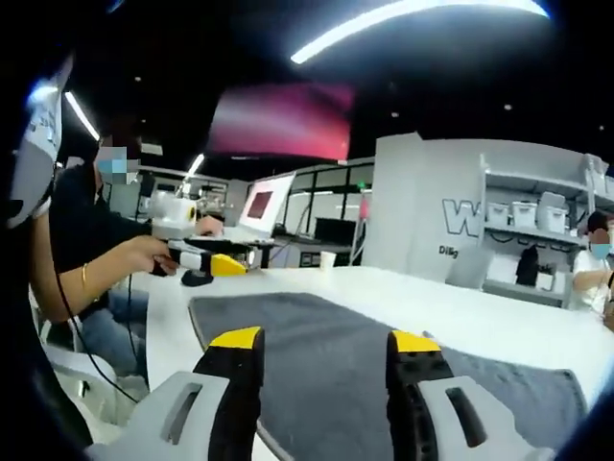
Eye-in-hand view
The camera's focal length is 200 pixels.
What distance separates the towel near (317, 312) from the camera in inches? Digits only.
17.1
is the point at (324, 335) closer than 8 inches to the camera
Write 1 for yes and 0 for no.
0
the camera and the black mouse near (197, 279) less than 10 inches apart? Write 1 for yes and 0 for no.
0
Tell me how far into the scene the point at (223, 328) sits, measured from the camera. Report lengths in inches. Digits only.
11.5
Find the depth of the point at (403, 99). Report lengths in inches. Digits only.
76.6
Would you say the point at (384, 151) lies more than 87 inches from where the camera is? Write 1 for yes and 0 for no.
1
